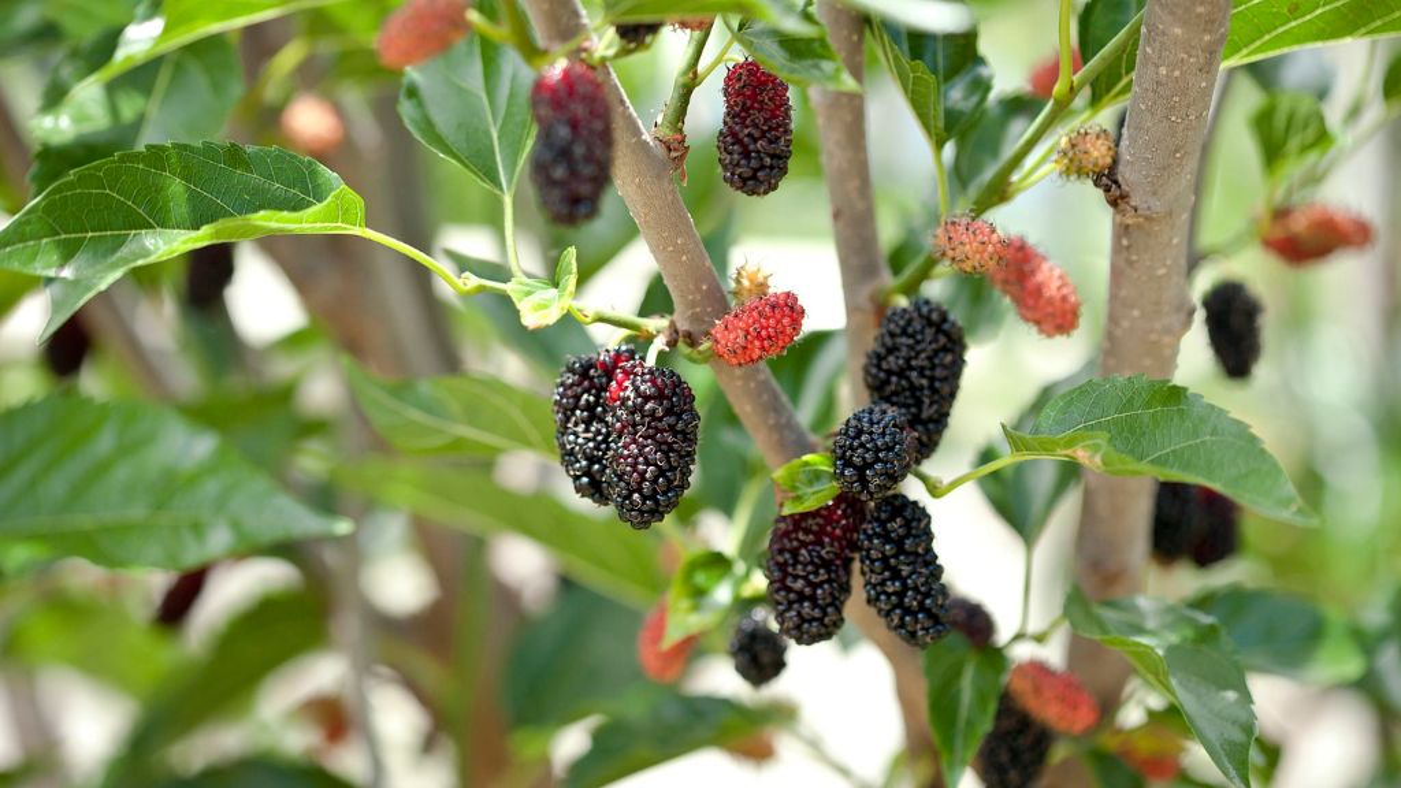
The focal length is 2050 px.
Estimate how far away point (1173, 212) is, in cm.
31.4
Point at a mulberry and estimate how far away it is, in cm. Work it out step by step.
Location: (649, 442)
Endpoints: (645, 527), (653, 367)
Apparent size = √((653 - 645)² + (527 - 367)²) = 160 px
Real size ≈ 2.3 cm
Depth = focal length · real size / apparent size = 2050 · 2.3 / 160 = 29.5 cm
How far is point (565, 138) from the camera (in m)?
0.269
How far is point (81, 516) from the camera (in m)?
0.427
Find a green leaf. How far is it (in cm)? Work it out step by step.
Location: (521, 516)
Endpoints: (342, 465), (664, 578)
Apparent size = √((664 - 342)² + (578 - 465)²) = 341 px
Real size ≈ 7.6 cm
Depth = focal length · real size / apparent size = 2050 · 7.6 / 341 = 45.7 cm
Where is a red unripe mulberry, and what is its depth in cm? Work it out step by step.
Location: (755, 129)
Endpoints: (753, 60), (755, 194)
Apparent size = √((755 - 753)² + (194 - 60)²) = 134 px
Real size ≈ 2.0 cm
Depth = focal length · real size / apparent size = 2050 · 2.0 / 134 = 30.6 cm
